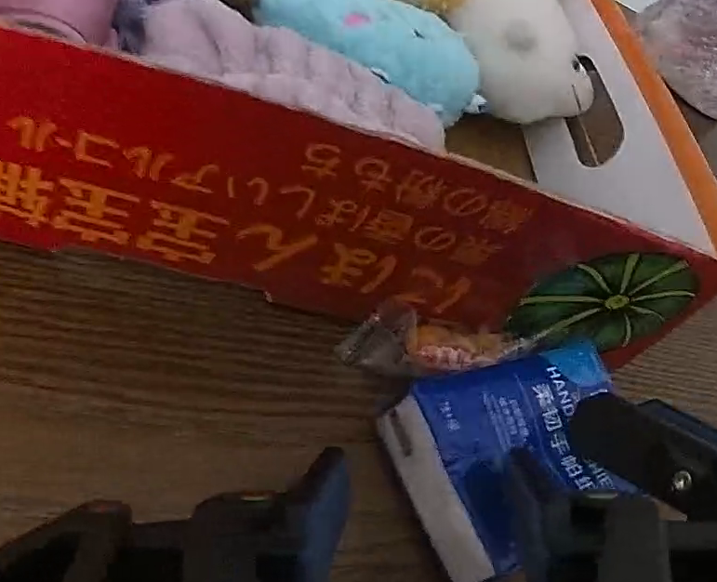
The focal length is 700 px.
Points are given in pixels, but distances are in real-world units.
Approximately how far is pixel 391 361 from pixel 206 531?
0.106 metres

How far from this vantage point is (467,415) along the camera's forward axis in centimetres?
16.8

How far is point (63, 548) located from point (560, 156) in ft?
0.823

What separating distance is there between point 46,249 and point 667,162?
20.7 cm

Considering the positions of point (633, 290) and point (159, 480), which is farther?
point (633, 290)

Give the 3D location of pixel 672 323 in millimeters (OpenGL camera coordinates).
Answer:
(103, -11, -212)

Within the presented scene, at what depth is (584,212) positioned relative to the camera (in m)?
0.165

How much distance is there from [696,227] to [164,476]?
0.592 ft

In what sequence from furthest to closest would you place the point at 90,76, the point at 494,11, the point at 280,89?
the point at 494,11 > the point at 280,89 > the point at 90,76

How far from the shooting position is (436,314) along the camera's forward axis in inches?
7.84

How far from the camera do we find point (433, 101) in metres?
0.236

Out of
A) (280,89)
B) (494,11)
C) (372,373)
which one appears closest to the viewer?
(280,89)

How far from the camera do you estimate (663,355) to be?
0.876ft

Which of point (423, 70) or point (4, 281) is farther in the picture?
point (423, 70)

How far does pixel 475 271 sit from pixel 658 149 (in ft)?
0.357

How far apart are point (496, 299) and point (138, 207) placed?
0.329ft

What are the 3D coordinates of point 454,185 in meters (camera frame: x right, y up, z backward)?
(0.021, 0.024, -0.155)

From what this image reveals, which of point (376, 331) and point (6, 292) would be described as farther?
point (376, 331)

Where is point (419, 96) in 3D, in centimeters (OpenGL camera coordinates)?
(2.0, 6.7, -23.2)

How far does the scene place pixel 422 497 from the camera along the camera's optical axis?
0.166 metres

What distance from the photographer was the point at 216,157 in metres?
0.145

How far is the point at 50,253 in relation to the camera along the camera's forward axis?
0.170 meters

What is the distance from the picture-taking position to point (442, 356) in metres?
0.191
